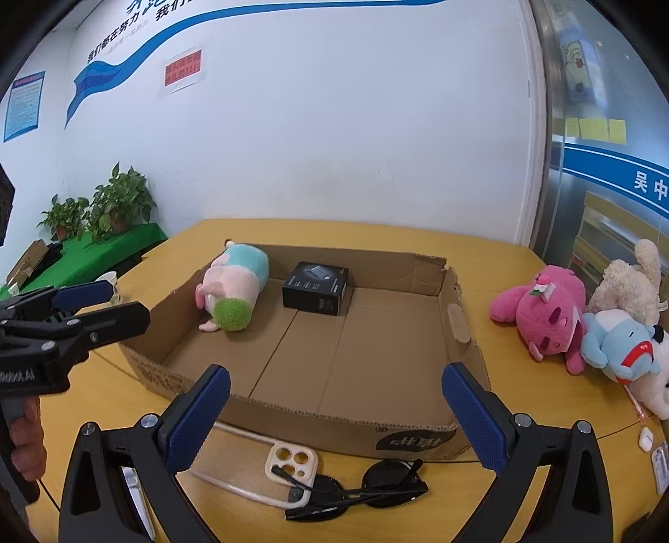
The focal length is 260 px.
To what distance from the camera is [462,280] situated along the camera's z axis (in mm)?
548

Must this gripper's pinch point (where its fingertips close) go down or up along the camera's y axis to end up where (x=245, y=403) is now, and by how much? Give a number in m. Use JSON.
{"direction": "down", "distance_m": 0.067}

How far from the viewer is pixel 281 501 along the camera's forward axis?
17.5 cm

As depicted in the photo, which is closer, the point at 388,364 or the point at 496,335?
the point at 388,364

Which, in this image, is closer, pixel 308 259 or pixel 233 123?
pixel 308 259

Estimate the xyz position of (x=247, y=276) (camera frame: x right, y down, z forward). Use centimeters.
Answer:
(-14.0, -2.1, 39.6)

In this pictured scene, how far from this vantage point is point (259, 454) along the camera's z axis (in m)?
0.230

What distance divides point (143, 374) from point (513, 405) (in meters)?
0.495

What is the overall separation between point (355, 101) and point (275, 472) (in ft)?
3.076

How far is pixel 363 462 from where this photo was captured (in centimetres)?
22.7

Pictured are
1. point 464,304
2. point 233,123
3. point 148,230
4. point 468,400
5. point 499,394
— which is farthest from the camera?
point 148,230

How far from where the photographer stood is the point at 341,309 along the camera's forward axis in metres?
0.448

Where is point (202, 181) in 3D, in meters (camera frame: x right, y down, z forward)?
(-0.568, -0.463, 0.927)

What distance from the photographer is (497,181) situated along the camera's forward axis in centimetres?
70.6

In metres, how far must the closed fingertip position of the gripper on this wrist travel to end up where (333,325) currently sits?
0.286

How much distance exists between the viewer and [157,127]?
31.65 inches

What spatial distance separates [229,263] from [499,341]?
19.03 inches

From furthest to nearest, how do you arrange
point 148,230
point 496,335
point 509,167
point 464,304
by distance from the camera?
point 148,230 > point 509,167 > point 464,304 > point 496,335

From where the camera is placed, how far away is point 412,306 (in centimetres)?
45.5

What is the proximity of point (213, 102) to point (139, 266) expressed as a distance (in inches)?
27.26

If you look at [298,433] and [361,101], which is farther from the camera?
[361,101]

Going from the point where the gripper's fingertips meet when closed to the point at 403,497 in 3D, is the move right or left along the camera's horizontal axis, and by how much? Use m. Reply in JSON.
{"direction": "right", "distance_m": 0.063}

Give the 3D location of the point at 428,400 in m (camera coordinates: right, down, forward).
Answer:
(0.117, 0.139, 0.285)

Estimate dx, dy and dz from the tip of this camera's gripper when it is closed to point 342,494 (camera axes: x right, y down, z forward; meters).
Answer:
(0.006, 0.159, 0.058)

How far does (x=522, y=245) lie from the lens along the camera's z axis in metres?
0.787

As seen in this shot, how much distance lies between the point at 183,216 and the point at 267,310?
3.042 feet

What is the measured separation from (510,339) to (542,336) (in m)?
0.072
